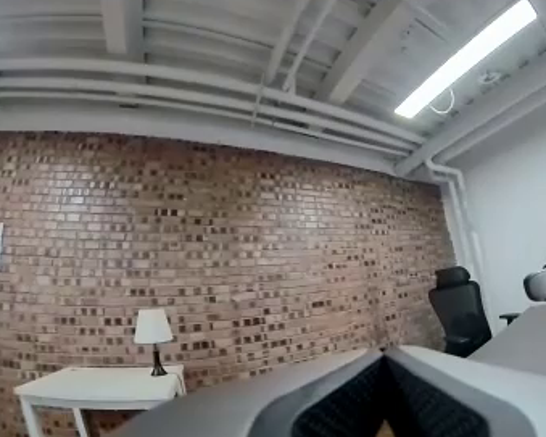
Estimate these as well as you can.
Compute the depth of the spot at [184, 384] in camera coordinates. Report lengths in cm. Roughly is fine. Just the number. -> 144
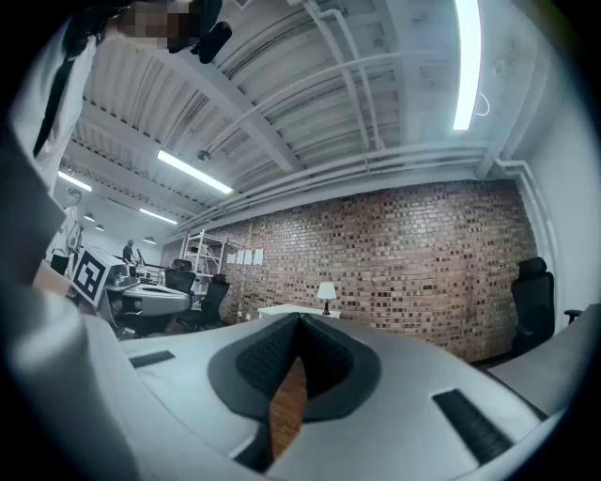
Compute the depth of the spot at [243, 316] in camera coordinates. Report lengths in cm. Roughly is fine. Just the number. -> 228
